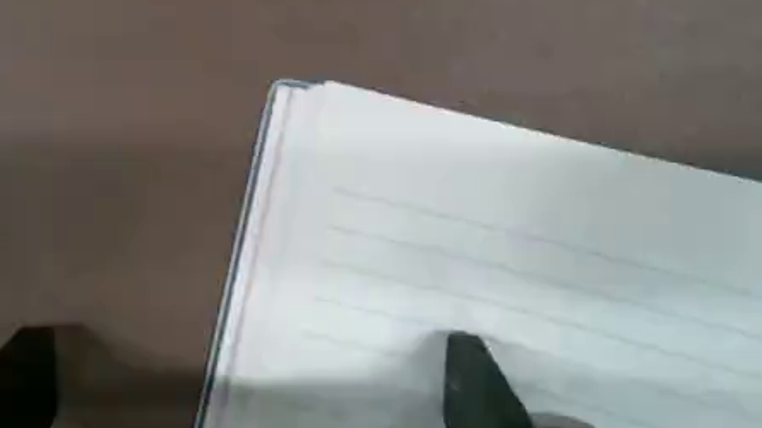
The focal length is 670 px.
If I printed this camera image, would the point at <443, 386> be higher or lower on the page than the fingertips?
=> lower
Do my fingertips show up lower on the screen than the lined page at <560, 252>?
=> yes
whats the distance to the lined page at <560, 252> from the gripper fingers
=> approximately 72 mm
